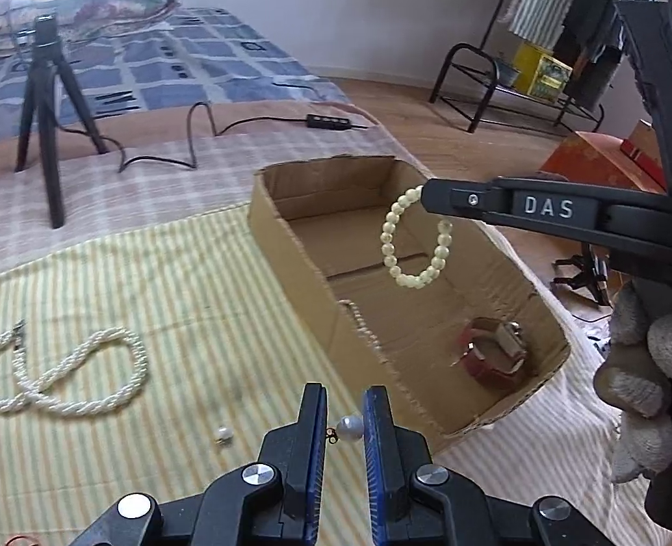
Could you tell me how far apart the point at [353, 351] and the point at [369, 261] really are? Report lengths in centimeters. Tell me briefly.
About 13.5 centimetres.
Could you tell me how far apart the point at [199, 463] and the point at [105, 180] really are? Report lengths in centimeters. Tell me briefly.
About 31.1 centimetres.
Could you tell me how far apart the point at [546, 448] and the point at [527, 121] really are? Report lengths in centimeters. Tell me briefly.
About 259.1 centimetres.
